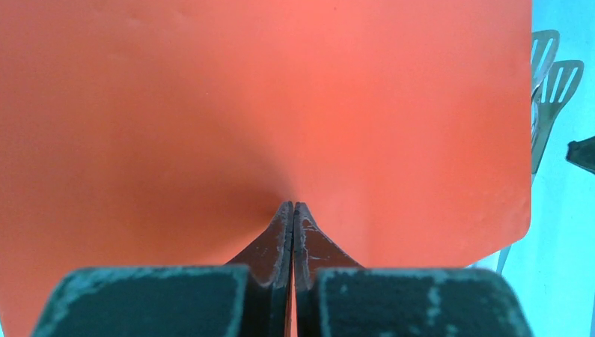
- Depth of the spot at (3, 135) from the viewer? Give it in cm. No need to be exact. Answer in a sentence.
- Measured from the camera, the spot at (3, 135) is 10 centimetres away.
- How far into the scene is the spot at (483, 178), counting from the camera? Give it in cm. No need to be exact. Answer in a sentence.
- The image puts the spot at (483, 178) at a depth of 22 centimetres.
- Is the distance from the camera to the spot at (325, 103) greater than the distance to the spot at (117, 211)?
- yes
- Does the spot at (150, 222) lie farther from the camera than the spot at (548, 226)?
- no
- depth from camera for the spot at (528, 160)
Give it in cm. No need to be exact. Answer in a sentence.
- Seen from the camera, the spot at (528, 160) lies at a depth of 24 centimetres.
